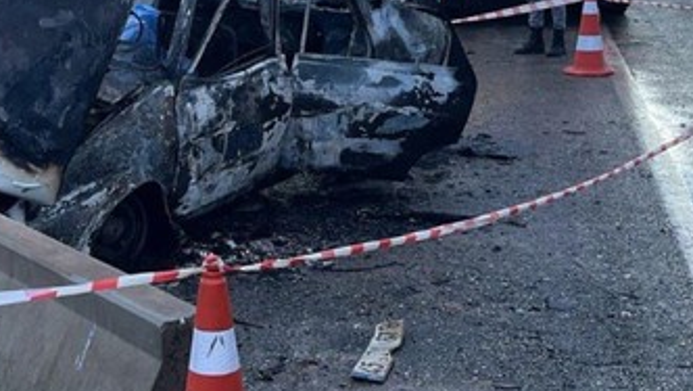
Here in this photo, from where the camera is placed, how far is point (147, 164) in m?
5.62

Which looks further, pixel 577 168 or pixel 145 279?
pixel 577 168

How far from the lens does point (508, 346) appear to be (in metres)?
5.28

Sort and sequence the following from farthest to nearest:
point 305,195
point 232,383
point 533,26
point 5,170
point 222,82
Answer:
point 533,26 → point 305,195 → point 222,82 → point 5,170 → point 232,383

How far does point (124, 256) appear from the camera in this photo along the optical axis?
5740 millimetres

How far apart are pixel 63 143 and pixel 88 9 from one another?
536 millimetres

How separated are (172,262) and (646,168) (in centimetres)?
352

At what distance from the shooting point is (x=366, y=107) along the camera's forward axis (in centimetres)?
710

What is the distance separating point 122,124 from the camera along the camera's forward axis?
551 cm

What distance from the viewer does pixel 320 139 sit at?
22.8 ft

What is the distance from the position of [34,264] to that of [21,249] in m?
0.14

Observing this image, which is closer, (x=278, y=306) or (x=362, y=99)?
(x=278, y=306)

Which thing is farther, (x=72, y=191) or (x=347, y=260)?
(x=347, y=260)

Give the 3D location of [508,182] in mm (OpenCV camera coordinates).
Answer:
(952, -78, 7972)

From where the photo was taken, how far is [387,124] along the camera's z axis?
718 cm

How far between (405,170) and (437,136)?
264 millimetres

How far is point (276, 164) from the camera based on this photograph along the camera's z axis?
6767 millimetres

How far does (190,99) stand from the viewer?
5.94 m

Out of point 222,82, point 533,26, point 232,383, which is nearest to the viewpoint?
point 232,383

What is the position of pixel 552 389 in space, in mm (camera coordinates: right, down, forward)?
(728, 690, 4860)

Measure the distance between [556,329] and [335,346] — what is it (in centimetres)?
93

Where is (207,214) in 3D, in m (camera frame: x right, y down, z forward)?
(-0.67, 0.09, 6.32)

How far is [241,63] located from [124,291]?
2731mm
